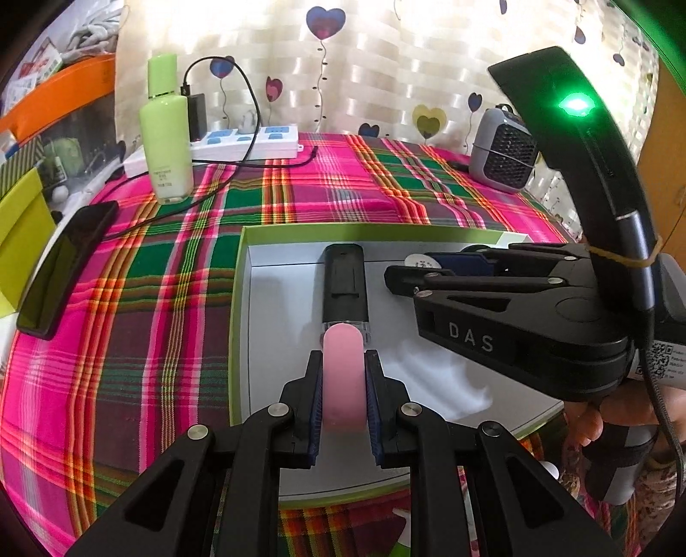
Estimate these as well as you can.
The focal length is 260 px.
In this picture, how far from the camera is the spot at pixel <393, 141> (cm)? A rough figure will do.
41 cm
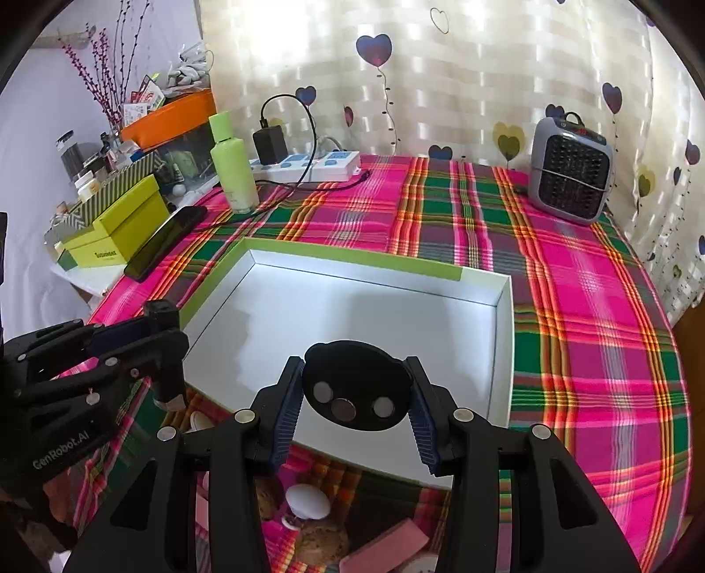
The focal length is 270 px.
In this picture, how far from the camera is the spot at pixel <558, 435> (cm)? A rough figure will do.
12 cm
